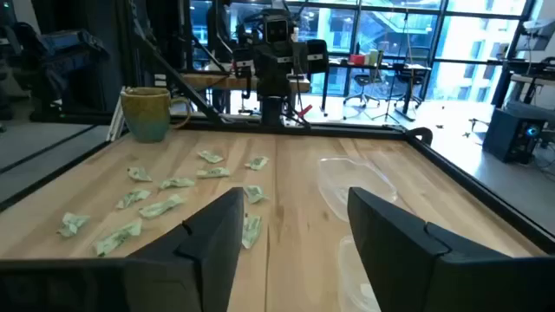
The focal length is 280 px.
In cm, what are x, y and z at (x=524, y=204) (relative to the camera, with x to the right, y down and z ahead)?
(194.4, 39.3, 218.6)

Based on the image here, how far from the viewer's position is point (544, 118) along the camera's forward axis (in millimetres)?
2847

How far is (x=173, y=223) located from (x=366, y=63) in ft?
13.707

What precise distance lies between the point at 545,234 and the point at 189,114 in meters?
0.734

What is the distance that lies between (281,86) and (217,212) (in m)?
0.636

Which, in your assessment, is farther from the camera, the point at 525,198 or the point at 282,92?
the point at 525,198

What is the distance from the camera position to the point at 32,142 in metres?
2.614

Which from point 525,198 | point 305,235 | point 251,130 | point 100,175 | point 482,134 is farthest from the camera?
point 482,134

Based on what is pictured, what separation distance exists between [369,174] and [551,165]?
3.508 metres

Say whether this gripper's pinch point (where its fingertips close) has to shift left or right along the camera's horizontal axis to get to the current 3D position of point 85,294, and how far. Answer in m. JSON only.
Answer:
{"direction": "left", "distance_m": 0.035}

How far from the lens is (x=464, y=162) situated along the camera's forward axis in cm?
295.1

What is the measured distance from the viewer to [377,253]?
0.084m

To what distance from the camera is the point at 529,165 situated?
9.678 ft

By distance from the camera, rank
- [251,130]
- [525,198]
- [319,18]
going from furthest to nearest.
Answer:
[319,18] > [525,198] > [251,130]

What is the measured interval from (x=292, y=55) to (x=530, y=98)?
4.113 metres

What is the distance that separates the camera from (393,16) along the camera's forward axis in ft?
13.631

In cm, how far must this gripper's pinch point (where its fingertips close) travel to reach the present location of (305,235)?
27.8

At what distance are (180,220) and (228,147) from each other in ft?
0.940

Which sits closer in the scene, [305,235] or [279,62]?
[305,235]

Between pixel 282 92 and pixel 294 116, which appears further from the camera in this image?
pixel 294 116

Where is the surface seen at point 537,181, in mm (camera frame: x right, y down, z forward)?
(2430, 258, 2597)

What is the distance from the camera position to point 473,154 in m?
3.184

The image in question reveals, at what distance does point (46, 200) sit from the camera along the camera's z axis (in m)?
0.406

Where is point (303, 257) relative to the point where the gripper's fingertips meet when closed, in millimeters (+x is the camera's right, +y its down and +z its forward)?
(22, 103, 222)

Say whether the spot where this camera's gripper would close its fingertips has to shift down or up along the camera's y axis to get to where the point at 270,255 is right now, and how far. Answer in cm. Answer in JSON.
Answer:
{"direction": "down", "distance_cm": 10.1}

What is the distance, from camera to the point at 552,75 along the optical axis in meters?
2.976

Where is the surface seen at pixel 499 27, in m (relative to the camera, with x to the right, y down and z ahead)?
(3.378, -1.907, 4.209)
